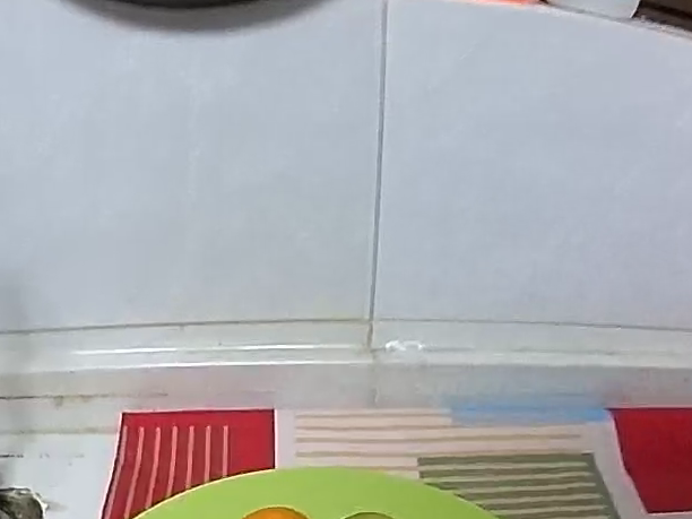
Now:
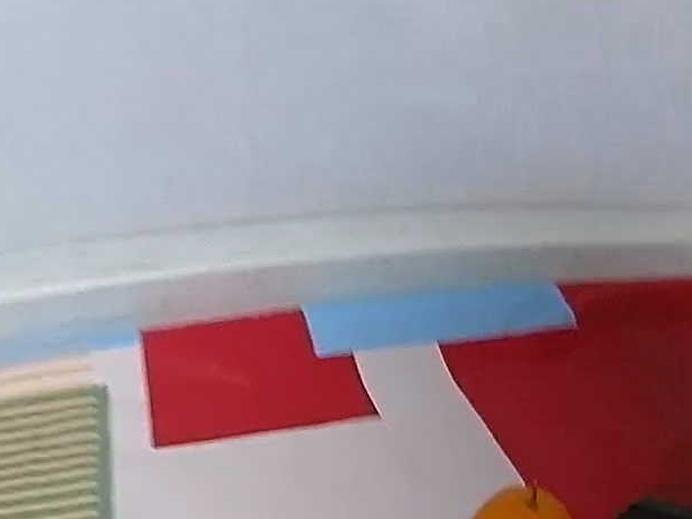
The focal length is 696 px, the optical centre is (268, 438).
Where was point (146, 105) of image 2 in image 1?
[643, 222]
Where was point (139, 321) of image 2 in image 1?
[604, 400]
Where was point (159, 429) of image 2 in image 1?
[646, 497]
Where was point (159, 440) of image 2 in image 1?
[649, 507]
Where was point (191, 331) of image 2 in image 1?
[646, 416]
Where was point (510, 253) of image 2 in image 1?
out of view
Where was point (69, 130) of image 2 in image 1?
[584, 228]
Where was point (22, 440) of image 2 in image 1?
[542, 494]
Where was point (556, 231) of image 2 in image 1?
out of view
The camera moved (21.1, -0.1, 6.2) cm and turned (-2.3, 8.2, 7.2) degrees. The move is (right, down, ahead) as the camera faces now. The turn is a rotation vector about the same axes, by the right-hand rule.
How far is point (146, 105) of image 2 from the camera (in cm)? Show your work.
In image 1: (643, 222)
Lens distortion: too large to triangulate
Depth by eye ≈ 31.3 cm
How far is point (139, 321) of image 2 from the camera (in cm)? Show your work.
In image 1: (604, 400)
Lens distortion: too large to triangulate
Depth by eye ≈ 36.2 cm
